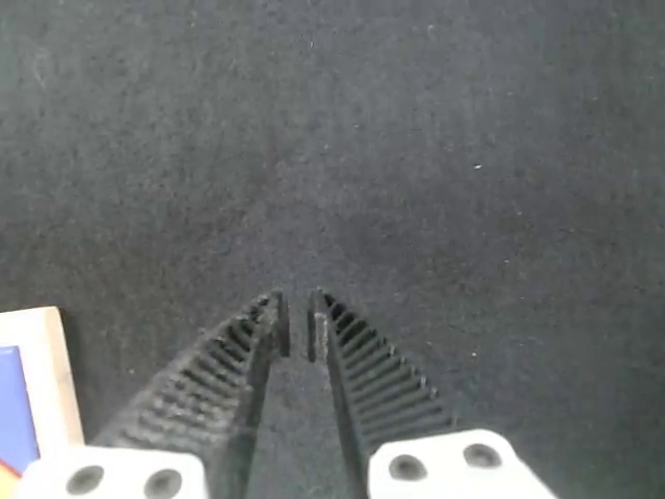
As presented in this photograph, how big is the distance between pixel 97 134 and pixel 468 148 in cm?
12.2

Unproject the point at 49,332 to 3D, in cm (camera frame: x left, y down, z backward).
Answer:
(9.1, 3.0, -15.6)

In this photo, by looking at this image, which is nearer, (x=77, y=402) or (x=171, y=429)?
(x=171, y=429)

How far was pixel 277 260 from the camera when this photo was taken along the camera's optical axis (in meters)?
0.157

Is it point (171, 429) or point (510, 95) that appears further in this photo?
point (510, 95)

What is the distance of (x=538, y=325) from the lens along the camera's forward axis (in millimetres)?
154

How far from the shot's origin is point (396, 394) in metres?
0.091

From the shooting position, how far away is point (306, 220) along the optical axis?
15.6cm

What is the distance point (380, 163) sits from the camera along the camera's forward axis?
0.155 m

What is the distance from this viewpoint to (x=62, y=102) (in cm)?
15.8

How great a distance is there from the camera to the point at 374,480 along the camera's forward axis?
0.072 meters

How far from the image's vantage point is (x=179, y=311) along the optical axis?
16.0 centimetres

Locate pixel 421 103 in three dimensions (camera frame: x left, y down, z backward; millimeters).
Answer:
(-31, -45, -153)

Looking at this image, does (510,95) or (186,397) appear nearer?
(186,397)

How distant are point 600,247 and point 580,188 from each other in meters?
0.020

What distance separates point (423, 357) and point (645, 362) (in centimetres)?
7.1

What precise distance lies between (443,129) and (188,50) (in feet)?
0.285

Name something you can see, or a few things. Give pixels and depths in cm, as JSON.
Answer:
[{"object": "tray", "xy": [52, 375], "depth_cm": 15.5}]
